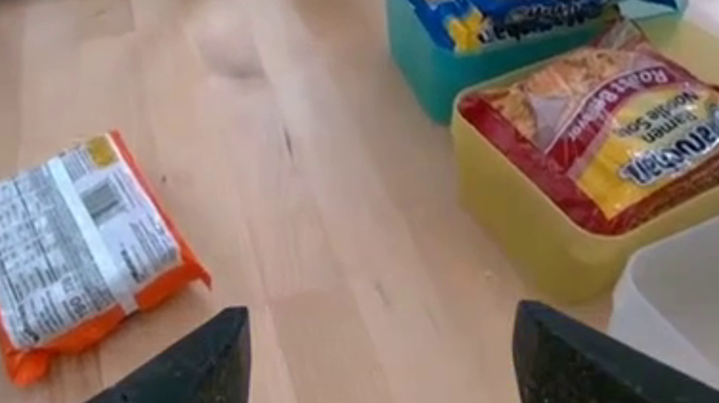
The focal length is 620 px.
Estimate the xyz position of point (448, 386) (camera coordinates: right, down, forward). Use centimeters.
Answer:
(4.5, 9.4, 31.2)

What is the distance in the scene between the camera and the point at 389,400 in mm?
306

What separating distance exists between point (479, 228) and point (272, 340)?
0.144 metres

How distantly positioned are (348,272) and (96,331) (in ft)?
0.466

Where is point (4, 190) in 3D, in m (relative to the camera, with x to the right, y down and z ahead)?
(-0.210, -0.007, 0.355)

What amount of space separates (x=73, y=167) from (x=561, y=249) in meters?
0.281

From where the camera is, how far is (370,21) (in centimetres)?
53.6

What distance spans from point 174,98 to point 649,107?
0.320 meters

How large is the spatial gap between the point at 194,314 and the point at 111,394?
0.916 feet

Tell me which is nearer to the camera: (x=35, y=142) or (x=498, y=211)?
(x=498, y=211)

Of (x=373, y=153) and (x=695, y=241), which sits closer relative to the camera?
(x=695, y=241)

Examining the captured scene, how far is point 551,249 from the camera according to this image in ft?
1.057

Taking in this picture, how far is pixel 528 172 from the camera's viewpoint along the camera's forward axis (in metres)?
0.323

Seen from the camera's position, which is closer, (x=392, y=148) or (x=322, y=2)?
(x=392, y=148)

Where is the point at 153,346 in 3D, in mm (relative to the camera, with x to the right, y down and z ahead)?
(-111, 78, 323)

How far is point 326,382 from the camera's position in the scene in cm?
31.2

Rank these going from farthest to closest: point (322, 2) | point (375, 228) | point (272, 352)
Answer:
point (322, 2) > point (375, 228) > point (272, 352)

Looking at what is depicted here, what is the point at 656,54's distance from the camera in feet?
1.224

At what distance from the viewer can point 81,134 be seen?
0.437 meters

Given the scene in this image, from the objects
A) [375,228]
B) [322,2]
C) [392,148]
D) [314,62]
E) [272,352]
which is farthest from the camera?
[322,2]

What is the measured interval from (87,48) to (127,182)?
215 millimetres

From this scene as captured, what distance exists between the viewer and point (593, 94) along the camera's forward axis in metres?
0.345

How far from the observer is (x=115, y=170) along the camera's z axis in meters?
0.360
